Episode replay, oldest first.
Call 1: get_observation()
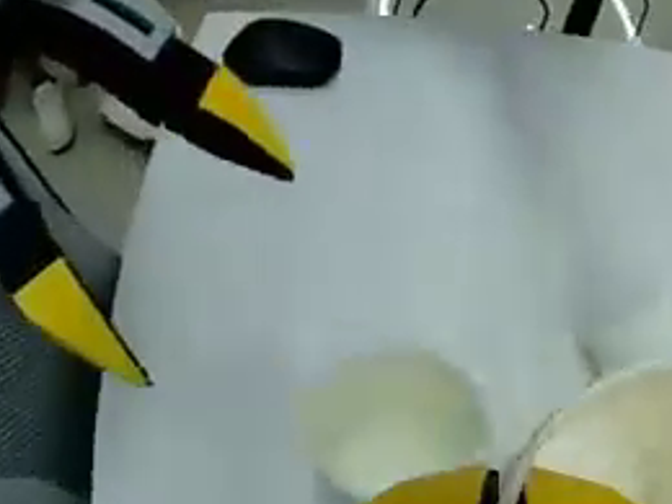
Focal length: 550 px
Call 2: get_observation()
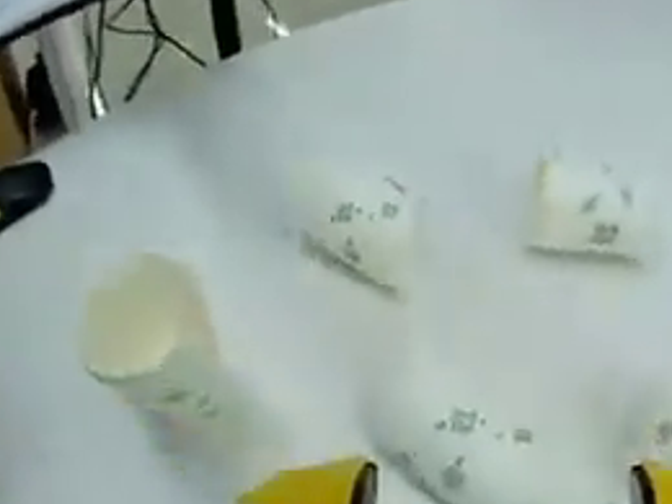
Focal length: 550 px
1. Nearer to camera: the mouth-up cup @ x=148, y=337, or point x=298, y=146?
The mouth-up cup @ x=148, y=337.
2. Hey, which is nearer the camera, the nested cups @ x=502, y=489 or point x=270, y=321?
The nested cups @ x=502, y=489.
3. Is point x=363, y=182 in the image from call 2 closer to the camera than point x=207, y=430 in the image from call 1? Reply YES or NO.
NO.
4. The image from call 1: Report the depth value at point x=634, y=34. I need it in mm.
Around 1608mm.
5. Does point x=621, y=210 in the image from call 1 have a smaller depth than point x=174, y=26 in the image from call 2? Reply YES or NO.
YES.
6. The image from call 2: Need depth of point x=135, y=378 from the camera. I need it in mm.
Around 244mm.
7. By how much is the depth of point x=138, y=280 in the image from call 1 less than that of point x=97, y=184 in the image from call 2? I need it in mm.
142mm.
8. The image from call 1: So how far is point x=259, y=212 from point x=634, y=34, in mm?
Around 1817mm.
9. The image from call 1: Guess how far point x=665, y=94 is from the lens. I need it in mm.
Around 436mm.
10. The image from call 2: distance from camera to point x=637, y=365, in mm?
Around 290mm.
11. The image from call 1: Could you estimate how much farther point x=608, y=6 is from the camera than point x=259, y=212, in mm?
Around 1340mm.
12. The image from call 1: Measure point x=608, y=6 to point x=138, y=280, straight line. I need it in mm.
Around 2005mm.
